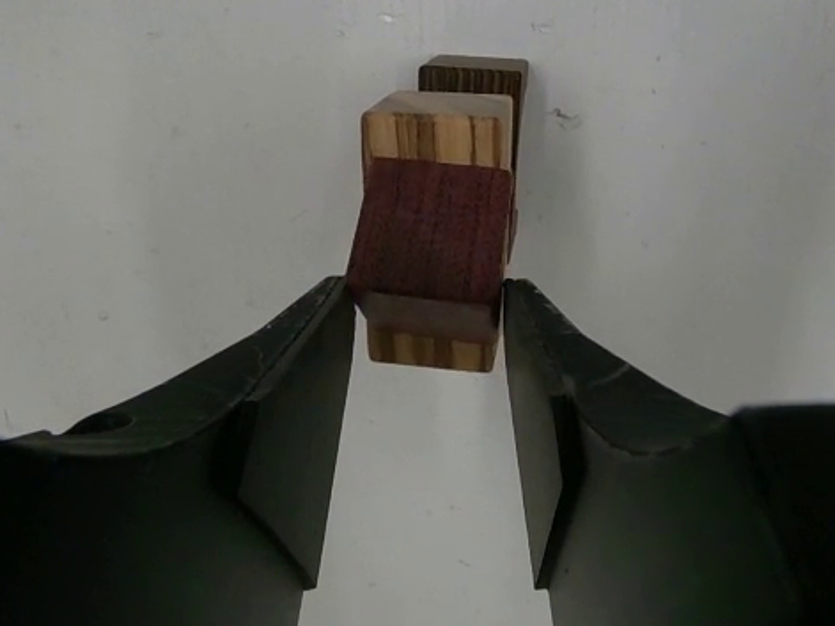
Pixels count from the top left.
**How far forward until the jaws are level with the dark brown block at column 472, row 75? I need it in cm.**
7.1 cm along the approach axis.

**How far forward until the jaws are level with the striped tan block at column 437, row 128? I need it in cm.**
2.1 cm along the approach axis.

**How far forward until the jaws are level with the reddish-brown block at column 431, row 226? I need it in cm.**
0.6 cm along the approach axis.

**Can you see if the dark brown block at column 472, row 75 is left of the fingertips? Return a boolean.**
False

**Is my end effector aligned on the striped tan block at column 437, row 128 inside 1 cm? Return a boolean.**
False

